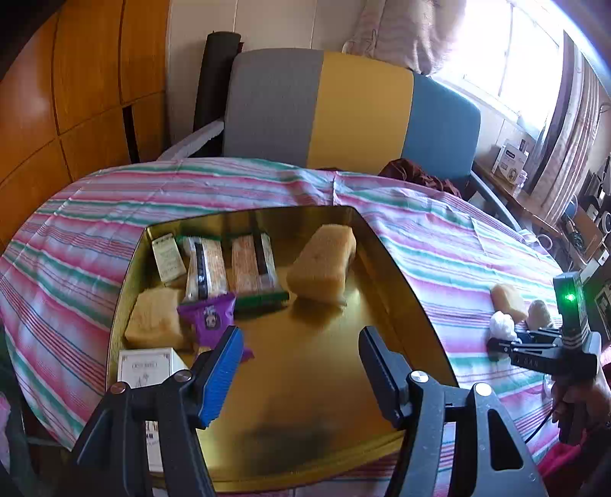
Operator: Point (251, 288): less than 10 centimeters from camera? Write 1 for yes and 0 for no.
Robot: 0
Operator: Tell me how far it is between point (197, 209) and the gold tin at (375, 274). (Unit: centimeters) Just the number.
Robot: 29.5
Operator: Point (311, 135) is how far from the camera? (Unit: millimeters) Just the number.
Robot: 833
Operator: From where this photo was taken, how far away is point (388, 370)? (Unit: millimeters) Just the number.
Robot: 78
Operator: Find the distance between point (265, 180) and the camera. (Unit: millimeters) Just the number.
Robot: 436
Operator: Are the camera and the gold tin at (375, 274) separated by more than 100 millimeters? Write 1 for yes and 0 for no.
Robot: 1
